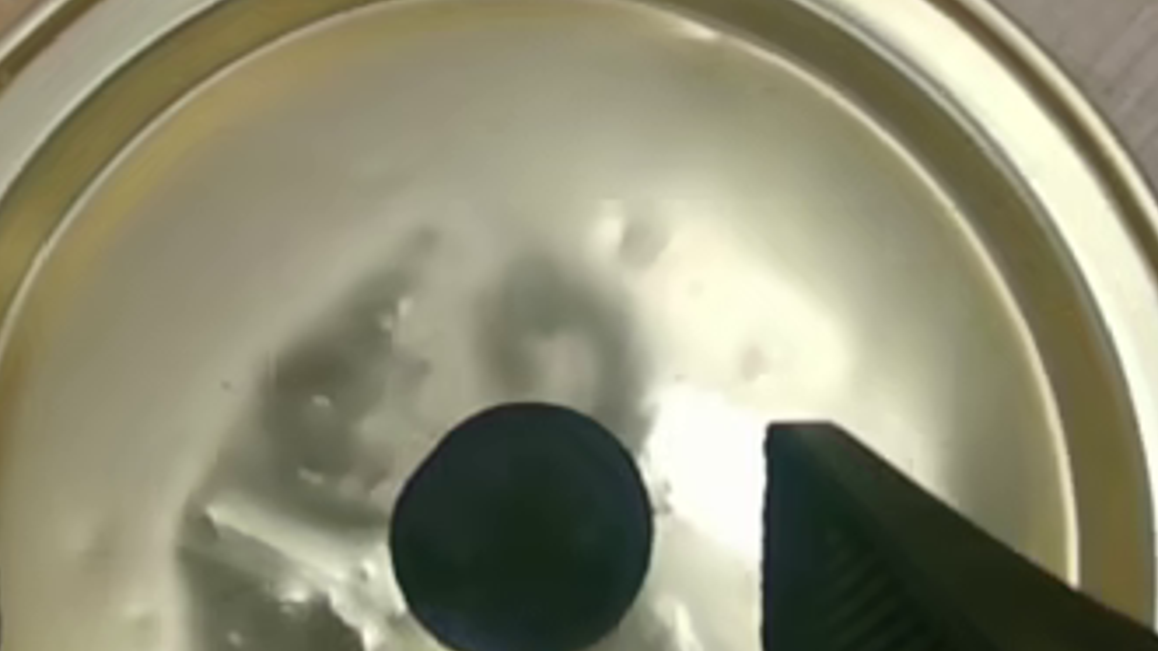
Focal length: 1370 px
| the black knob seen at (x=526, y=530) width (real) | 3 cm |
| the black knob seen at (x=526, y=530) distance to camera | 15 cm |
